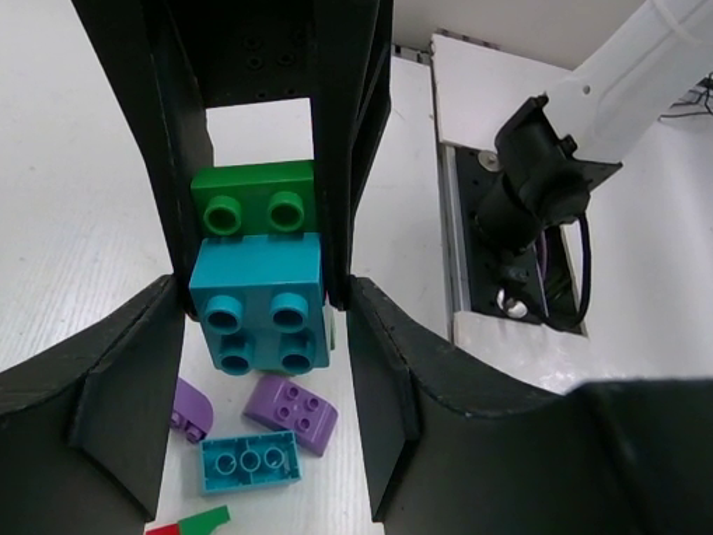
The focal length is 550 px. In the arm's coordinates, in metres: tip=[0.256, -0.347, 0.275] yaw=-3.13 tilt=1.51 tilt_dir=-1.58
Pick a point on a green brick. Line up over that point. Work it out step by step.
Green brick: at (254, 200)
Where the gripper would land: (262, 288)
Gap right in the picture ≈ -0.007 m
Gap up in the picture ≈ 0.012 m
Picture right, in the arm's axes = (cos(yaw), sin(yaw)) = (cos(-3.13), sin(-3.13)) = (-1.000, -0.012)
Picture up, in the arm's axes = (-sin(yaw), cos(yaw)) = (0.012, -1.000)
Move = gap right × picture right + gap up × picture up = -0.007 × (-1.000, -0.012) + 0.012 × (0.012, -1.000) = (0.007, -0.012) m
New position = tip + move = (0.256, -0.347) + (0.007, -0.012) = (0.263, -0.359) m
Distance to move = √(0.007² + (-0.012)²) = 0.014 m
Lined up before moving (within 0.02 m)? 0.014 < 0.02, so yes
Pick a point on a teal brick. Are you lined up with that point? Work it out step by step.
Teal brick: at (255, 307)
Where the gripper would land: (262, 288)
Gap right in the picture ≈ -0.004 m
Gap up in the picture ≈ -0.012 m
Picture right, in the arm's axes = (cos(yaw), sin(yaw)) = (cos(-3.13), sin(-3.13)) = (-1.000, -0.012)
Picture up, in the arm's axes = (-sin(yaw), cos(yaw)) = (0.012, -1.000)
Move = gap right × picture right + gap up × picture up = -0.004 × (-1.000, -0.012) + (-0.012) × (0.012, -1.000) = (0.004, 0.012) m
New position = tip + move = (0.256, -0.347) + (0.004, 0.012) = (0.260, -0.335) m
Distance to move = √(0.004² + 0.012²) = 0.013 m
Lined up (within 0.02 m)? 0.013 < 0.02, so yes
